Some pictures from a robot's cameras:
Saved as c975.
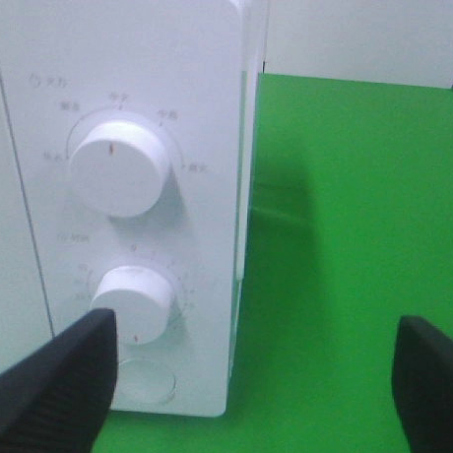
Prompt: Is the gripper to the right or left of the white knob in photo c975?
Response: right

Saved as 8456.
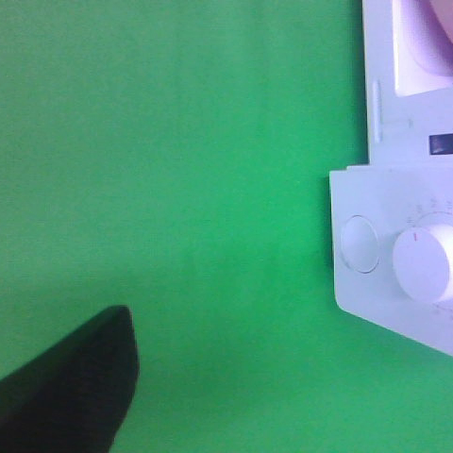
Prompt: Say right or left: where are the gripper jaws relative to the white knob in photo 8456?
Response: left

